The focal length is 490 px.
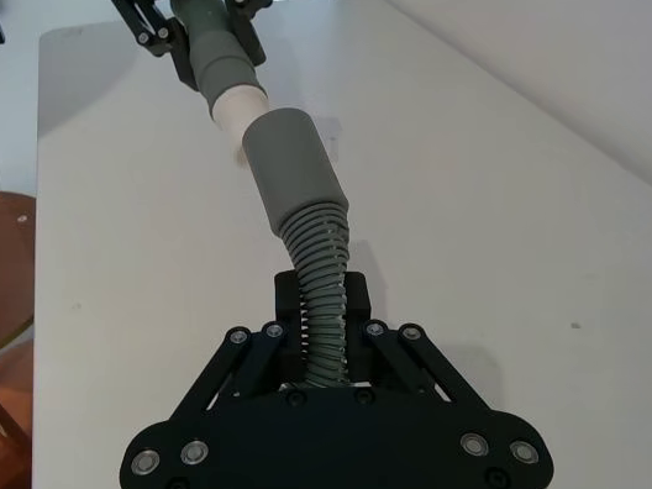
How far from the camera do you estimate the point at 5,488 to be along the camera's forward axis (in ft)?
2.77

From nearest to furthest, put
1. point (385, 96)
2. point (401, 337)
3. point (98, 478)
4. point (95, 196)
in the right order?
point (401, 337), point (98, 478), point (95, 196), point (385, 96)

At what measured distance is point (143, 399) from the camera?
0.28 meters

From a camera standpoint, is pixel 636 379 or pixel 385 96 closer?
pixel 636 379

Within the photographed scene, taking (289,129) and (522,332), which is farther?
(522,332)

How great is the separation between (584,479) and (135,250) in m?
0.32

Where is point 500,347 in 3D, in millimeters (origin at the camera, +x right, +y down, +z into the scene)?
(113, 67, 322)

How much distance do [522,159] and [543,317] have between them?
0.20 m

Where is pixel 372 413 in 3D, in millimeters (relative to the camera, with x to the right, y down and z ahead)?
(11, 40, 118)

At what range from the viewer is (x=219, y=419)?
0.378ft

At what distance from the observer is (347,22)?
0.72 meters

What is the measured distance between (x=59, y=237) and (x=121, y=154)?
115 mm

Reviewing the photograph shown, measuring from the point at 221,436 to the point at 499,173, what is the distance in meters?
0.41

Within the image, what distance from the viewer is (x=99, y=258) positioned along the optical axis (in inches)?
14.24

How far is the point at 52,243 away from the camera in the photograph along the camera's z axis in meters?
0.37

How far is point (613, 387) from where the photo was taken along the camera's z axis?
301 mm

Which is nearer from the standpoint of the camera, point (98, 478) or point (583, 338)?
point (98, 478)

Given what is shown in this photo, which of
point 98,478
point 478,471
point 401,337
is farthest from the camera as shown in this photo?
point 98,478

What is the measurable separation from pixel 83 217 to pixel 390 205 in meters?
0.26

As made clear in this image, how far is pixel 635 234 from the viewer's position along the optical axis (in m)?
0.41

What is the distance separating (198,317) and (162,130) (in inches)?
9.67

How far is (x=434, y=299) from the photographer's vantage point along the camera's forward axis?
1.151 feet

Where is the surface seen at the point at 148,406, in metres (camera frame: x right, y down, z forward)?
(-0.103, 0.094, 0.278)
